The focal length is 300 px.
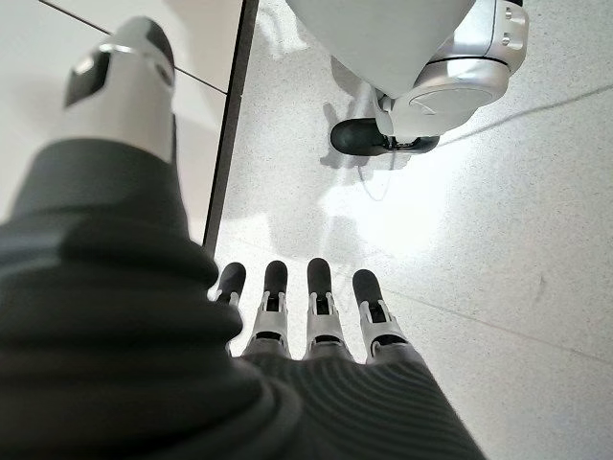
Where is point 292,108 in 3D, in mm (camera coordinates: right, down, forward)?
(13, -208, 605)

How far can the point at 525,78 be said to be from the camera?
1.621 feet

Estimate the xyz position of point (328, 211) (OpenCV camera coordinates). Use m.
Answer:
(0.085, -0.004, 0.607)

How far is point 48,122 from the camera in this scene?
306 mm

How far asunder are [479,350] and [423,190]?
1.007 ft

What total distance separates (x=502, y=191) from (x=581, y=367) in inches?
12.99

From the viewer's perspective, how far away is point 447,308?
1.859ft

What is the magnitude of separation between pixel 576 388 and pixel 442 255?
31.3 cm

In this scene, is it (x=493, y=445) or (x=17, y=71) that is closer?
(x=17, y=71)

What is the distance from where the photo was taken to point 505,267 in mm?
535

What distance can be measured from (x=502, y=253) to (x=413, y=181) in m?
0.190

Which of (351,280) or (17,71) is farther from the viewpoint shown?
(351,280)

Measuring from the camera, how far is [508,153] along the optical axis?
51.2 cm

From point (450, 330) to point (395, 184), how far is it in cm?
28.7

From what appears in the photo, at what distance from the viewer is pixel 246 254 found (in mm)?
665

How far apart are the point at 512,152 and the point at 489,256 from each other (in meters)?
0.177

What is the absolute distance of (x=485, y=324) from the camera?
555 millimetres

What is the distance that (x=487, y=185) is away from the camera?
1.723 feet

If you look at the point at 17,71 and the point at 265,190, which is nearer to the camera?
the point at 17,71

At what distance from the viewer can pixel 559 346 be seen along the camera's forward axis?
53.2 centimetres

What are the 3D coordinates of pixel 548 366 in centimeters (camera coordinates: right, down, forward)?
(45.4, 26.6, 54.0)
